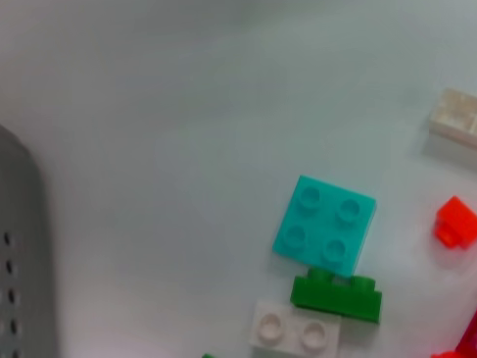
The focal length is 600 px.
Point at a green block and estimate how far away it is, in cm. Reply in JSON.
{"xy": [357, 299], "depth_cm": 20.4}
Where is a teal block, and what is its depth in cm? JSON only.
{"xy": [324, 228], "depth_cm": 21.9}
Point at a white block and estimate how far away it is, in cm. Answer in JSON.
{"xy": [287, 329], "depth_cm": 20.8}
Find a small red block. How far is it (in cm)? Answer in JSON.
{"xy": [458, 226], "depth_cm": 20.7}
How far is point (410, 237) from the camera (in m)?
0.222
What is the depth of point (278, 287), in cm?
22.2
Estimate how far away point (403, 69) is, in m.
0.246
